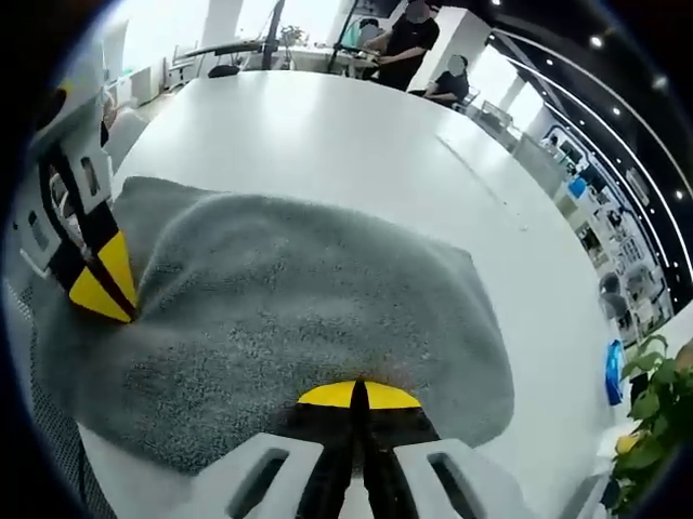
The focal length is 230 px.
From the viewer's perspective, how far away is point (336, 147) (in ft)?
0.816

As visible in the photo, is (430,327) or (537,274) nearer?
(430,327)

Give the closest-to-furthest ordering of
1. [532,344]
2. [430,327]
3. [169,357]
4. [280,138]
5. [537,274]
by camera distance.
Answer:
[169,357], [430,327], [532,344], [280,138], [537,274]

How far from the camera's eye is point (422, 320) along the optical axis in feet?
0.454

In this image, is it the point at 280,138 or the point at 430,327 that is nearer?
the point at 430,327

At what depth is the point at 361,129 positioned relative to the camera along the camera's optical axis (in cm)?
30.6

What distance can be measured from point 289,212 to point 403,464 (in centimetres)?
15.6

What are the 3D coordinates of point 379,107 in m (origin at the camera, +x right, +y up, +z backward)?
(0.057, 0.383, -0.422)

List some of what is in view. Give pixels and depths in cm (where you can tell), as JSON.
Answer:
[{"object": "towel", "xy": [315, 314], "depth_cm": 12.4}, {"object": "plant", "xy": [649, 400]}, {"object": "table", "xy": [325, 130], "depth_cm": 27.0}]

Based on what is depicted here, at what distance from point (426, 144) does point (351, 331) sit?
38.3cm

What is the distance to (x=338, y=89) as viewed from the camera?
442 millimetres

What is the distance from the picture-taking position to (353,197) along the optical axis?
20.3 cm

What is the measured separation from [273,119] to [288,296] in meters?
0.277

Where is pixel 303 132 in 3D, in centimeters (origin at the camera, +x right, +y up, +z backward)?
(-6.6, 18.4, -25.1)

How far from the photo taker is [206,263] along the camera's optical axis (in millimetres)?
118

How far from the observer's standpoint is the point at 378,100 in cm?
47.2

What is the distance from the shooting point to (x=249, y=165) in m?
0.188

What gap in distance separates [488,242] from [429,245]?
0.413 ft
